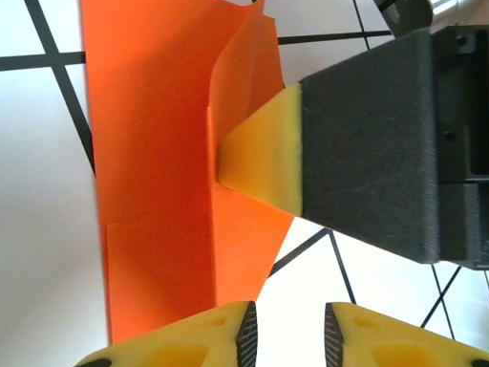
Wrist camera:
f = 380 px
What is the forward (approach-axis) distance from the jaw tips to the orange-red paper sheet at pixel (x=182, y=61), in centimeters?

8.6 cm

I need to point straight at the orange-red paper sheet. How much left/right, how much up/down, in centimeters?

4.3 cm left / 4.8 cm up

